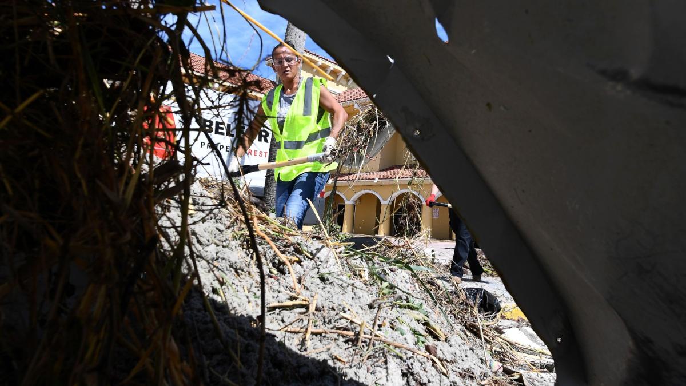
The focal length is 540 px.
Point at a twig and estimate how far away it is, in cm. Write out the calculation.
Position in the image: (365, 337)
Opposite edges: (282, 330), (431, 355)
Size in pixels = √((431 − 282)² + (355 − 330)²) = 151 px
Physical size ≈ 64.8 cm
Distance = focal length × physical size / size in pixels = 540 × 64.8 / 151 = 231.7 cm
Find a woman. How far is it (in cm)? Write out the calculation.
Position in the image: (296, 133)
Opposite edges: (289, 50), (298, 228)
Size in pixels = √((298 − 289)² + (228 − 50)²) = 178 px
Physical size ≈ 133.4 cm
Distance = focal length × physical size / size in pixels = 540 × 133.4 / 178 = 404.7 cm
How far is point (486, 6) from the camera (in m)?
1.360
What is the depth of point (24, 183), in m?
1.463
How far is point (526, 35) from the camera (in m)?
1.342
